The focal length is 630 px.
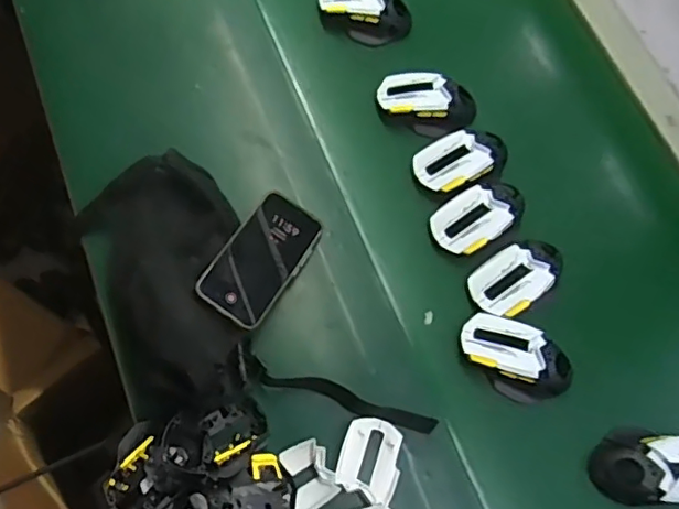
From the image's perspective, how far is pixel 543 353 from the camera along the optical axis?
691 mm

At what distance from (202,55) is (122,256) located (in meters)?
0.298

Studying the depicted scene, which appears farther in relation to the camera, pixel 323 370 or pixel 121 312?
pixel 323 370

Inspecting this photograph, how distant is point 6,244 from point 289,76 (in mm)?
848

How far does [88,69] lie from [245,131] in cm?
21.3

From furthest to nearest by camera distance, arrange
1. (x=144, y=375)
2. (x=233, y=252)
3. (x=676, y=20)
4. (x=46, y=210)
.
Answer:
(x=46, y=210) → (x=676, y=20) → (x=233, y=252) → (x=144, y=375)

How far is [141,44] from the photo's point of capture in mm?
781

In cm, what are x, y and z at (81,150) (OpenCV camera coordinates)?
(-30.2, -12.4, 70.7)

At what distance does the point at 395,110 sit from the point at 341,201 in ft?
0.455

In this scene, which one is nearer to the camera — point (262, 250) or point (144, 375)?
point (144, 375)

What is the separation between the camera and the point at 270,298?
2.133 ft

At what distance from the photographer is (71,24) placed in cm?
77.1

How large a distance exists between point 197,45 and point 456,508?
1.998ft

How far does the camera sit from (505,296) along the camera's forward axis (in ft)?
2.347

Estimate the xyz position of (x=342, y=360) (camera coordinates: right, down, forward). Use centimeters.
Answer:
(0.0, 11.4, 68.4)

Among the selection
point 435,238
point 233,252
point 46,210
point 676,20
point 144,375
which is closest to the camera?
point 144,375

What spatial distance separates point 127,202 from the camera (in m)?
0.657

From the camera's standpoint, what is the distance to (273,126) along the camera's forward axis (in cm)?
75.7

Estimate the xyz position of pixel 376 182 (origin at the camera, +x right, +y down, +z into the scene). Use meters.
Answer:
(0.038, -0.083, 0.772)

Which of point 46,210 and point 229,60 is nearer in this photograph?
point 229,60

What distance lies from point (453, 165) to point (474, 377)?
240 mm

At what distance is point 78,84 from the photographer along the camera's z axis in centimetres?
73.9

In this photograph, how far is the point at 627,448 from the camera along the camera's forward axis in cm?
68.3
